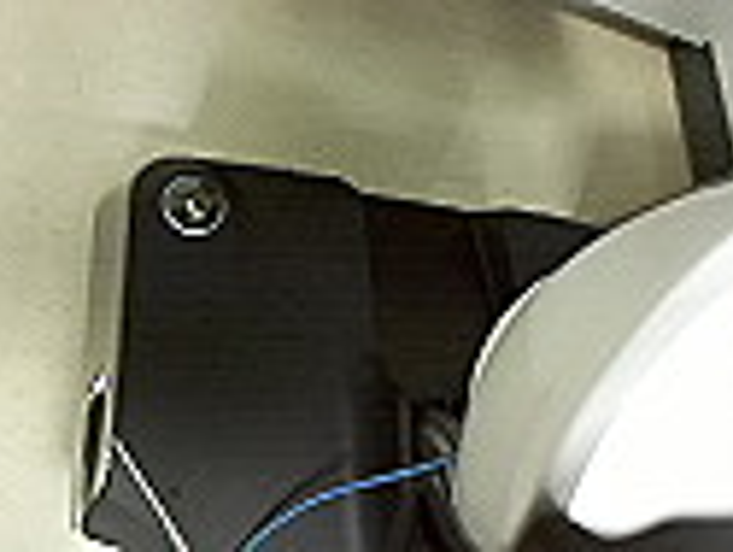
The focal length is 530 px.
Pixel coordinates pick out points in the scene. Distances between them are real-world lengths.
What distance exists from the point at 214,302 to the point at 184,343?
42 mm

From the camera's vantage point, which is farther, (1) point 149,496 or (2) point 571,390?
(1) point 149,496

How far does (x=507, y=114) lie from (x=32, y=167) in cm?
84.6

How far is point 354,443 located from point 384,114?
2.178 ft

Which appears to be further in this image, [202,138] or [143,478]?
[202,138]

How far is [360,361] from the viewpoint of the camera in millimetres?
479

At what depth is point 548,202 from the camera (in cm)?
109.4

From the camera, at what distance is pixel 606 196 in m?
1.190

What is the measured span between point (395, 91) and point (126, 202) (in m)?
0.646

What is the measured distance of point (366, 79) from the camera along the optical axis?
94.9cm

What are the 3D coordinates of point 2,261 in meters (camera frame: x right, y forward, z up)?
(-0.439, 0.650, 0.018)

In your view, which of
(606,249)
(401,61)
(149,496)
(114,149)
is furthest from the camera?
(401,61)

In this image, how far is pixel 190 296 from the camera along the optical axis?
0.444 m

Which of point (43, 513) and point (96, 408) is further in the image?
point (43, 513)

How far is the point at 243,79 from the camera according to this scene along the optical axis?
83.9 centimetres

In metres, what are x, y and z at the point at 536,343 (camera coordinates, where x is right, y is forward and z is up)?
(0.046, 0.145, -0.018)

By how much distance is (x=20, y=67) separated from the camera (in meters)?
0.705

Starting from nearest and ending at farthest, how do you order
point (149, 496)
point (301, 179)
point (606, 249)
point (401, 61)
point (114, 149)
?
point (606, 249) < point (149, 496) < point (301, 179) < point (114, 149) < point (401, 61)

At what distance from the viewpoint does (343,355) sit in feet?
1.557

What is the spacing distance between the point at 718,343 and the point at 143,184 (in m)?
0.429

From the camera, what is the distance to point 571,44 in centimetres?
122.6

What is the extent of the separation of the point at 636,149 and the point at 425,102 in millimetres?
607

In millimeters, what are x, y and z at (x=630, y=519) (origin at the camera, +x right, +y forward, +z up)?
(75, 149, -69)
